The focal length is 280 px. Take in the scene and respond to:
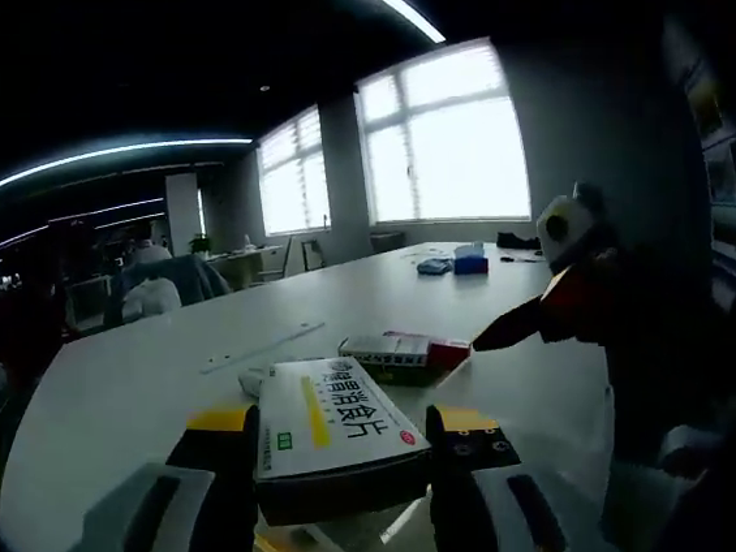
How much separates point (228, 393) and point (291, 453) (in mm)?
346

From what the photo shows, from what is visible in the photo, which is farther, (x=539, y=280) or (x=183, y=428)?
(x=539, y=280)

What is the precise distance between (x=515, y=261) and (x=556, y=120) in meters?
1.498

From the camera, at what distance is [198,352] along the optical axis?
494 mm

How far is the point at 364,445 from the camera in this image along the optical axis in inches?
3.30

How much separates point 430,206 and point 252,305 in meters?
2.154

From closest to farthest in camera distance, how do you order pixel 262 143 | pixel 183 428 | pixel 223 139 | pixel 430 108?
pixel 183 428, pixel 430 108, pixel 223 139, pixel 262 143

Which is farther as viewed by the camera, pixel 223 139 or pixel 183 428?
pixel 223 139

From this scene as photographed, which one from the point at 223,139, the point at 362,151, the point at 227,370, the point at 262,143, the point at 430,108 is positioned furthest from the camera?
the point at 262,143

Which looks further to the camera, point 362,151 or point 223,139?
point 223,139

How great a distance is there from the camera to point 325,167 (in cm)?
330.5

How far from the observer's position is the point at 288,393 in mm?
120

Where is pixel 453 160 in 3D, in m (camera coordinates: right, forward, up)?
(0.807, 2.301, 1.061)

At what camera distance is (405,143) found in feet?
8.465

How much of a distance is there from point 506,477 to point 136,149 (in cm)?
483.6

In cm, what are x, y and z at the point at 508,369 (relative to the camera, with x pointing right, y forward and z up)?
(20.9, 35.1, -13.5)

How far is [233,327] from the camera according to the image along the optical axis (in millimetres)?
635

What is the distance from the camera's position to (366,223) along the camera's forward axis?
304.9 centimetres

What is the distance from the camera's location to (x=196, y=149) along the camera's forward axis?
4.008 m

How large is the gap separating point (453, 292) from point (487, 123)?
2.022 m

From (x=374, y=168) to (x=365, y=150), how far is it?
24.6 cm

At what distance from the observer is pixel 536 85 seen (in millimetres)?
1524

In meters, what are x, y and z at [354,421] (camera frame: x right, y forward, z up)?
(-0.005, 0.100, -0.058)
